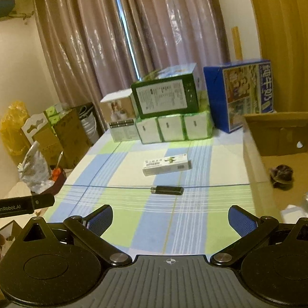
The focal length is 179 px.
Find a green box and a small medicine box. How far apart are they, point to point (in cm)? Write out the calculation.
Green box: pixel (166, 95), depth: about 51.8 cm
Small medicine box: pixel (168, 164), depth: about 47.4 cm
Gap in the image plane: about 20.8 cm
Depth gap = 51.8 - 47.4 = 4.4 cm
Straight-line distance = sqrt(gap in the image plane^2 + depth gap^2) = sqrt(20.8^2 + 4.4^2) = 21.3 cm
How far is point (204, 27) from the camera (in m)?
1.11
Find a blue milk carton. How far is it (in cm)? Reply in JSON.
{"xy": [246, 94], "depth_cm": 53.3}
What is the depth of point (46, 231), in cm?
6.2
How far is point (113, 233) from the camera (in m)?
0.36
